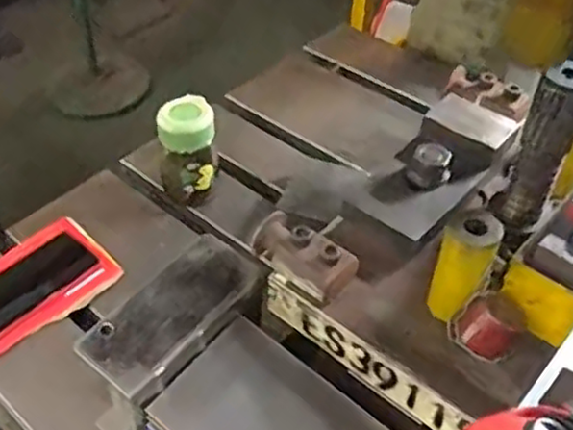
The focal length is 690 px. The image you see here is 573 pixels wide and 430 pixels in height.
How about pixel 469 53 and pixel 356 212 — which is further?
pixel 469 53

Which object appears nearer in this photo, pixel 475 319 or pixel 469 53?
pixel 475 319

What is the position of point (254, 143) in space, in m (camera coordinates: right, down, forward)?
(-0.040, -0.087, 0.846)

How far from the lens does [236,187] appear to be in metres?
0.867

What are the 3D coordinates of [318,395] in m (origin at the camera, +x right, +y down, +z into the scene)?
(0.028, 0.161, 0.625)

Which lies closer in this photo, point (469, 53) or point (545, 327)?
point (545, 327)

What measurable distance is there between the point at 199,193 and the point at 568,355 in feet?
1.667

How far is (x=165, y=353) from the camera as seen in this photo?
22.03 inches

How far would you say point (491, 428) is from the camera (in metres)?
0.395

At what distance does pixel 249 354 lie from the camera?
0.609 m

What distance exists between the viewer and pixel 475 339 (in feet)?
1.812

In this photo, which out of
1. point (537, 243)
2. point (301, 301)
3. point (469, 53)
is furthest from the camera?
point (469, 53)

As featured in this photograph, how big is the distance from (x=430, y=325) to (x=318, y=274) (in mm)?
104

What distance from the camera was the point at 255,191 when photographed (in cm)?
87.4

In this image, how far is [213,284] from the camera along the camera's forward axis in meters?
0.604

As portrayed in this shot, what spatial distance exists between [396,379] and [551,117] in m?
0.237

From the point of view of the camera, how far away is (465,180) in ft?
2.235

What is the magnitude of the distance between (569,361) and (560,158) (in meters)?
0.179

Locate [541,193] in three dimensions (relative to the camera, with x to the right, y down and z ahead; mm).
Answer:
(212, -18, 599)

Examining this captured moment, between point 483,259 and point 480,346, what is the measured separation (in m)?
0.071

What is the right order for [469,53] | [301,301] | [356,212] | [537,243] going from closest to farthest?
[537,243]
[301,301]
[356,212]
[469,53]

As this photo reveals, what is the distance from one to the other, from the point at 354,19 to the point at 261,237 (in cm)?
83.7

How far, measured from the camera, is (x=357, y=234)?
666mm
